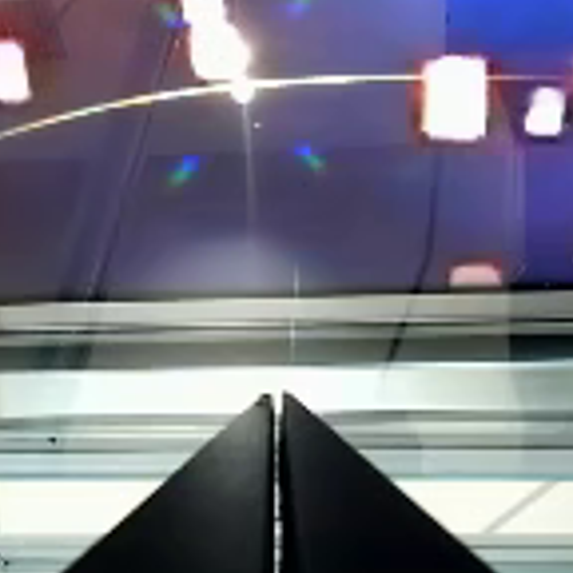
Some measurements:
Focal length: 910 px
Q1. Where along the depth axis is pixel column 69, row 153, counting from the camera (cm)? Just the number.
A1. 27.8

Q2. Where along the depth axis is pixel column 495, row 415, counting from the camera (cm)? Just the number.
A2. 35.1

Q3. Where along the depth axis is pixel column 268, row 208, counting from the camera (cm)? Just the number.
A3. 29.2

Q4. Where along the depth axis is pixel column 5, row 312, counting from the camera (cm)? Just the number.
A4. 32.6

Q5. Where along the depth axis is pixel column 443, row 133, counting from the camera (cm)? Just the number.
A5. 27.1

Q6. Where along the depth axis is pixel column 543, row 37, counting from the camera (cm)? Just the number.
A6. 24.9

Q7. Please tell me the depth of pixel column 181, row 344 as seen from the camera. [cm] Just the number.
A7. 33.4

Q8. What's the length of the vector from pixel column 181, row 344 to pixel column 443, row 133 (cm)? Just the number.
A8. 12.5

